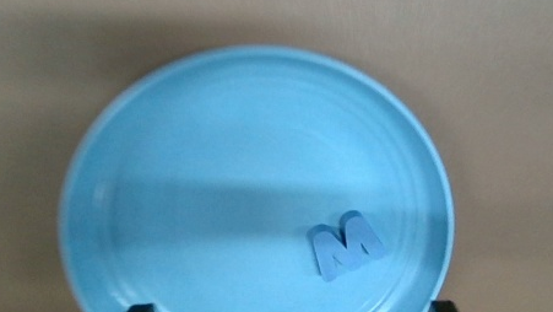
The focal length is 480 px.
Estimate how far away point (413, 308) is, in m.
0.263
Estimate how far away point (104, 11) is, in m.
0.228
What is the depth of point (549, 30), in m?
0.249
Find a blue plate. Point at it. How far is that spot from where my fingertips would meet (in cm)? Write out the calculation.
Where the fingertips would meet: at (293, 308), depth ≈ 16.4 cm
Blue plate: at (204, 177), depth ≈ 24.6 cm
Forward = object depth - fingertip depth = 24.6 - 16.4 = 8.2 cm
Right of the fingertips ≈ -5.2 cm
Down from the fingertips ≈ -3.8 cm
Distance = sqrt(forward^2 + right^2 + down^2) = sqrt(8.2^2 + (-5.2)^2 + (-3.8)^2) = 10.4 cm
